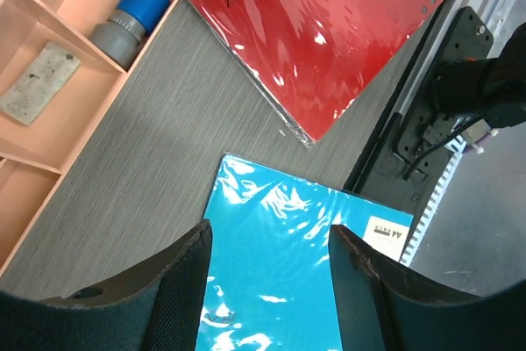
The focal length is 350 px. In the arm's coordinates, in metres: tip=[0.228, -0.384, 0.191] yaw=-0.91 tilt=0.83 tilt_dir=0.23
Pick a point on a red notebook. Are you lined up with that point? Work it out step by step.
Red notebook: at (312, 35)
Where the gripper would land if lowered vertically: (191, 179)
Error right in the image: about 0.117 m
Error up in the image: about 0.134 m
Image right, in the arm's axes = (cos(yaw), sin(yaw)) = (cos(-0.91), sin(-0.91)) = (0.614, -0.790)
Image up, in the arm's axes = (-sin(yaw), cos(yaw)) = (0.790, 0.614)
Move = error right * image right + error up * image up = 0.117 * (0.614, -0.790) + 0.134 * (0.790, 0.614) = (0.178, -0.010) m
Target = tip + move = (0.228, -0.384) + (0.178, -0.010) = (0.406, -0.394) m
Distance to move = sqrt(0.178^2 + (-0.010)^2) = 0.178 m
Lined up (within 0.02 m)? 0.178 >= 0.02, so no
